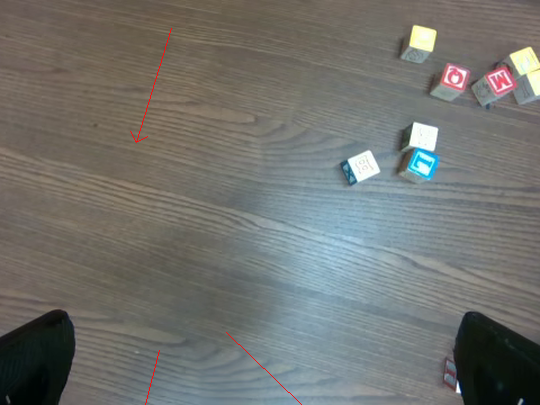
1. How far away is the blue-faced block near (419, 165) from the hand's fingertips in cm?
39.0
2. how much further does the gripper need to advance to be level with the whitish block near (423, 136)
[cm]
35.4
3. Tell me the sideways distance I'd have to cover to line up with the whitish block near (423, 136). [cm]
right 19.5
